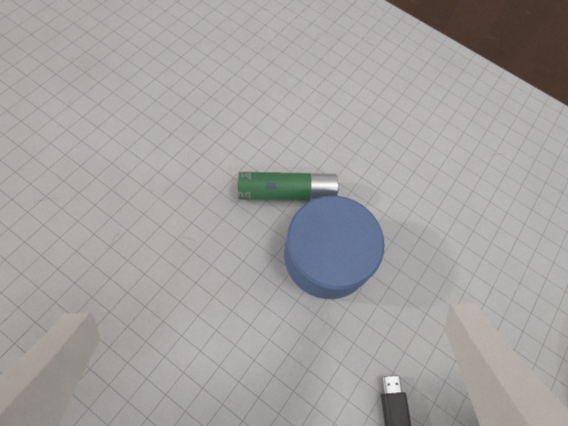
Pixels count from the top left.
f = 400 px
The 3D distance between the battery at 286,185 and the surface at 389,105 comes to 0.09 meters.
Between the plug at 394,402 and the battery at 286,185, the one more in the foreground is the plug.
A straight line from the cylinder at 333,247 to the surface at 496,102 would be 0.16 meters long.
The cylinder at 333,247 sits 0.17 meters from the camera.
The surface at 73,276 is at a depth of 0.19 meters.
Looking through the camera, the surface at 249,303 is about 0.19 meters away.
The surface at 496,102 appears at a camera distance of 0.24 meters.
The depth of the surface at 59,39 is 0.24 meters.
